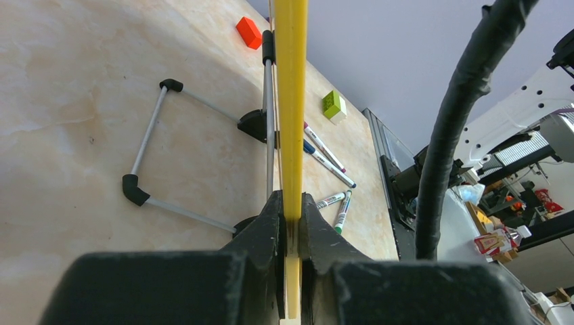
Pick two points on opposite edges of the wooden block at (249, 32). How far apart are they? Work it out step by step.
Actual span: about 5.6 cm
Opposite edges: (241, 20), (259, 47)
Apparent span = sqrt((259 - 241)^2 + (47 - 20)^2) = 32 px
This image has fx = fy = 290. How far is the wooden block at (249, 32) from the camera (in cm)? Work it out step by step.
Depth = focal length * actual span / apparent span = 290 * 5.6 / 32 = 50.8 cm
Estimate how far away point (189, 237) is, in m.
0.235
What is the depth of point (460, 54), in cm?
75.1
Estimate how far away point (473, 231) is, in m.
0.964
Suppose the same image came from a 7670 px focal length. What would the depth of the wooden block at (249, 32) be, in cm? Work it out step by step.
Depth = focal length * actual span / apparent span = 7670 * 5.6 / 32 = 1342.2 cm
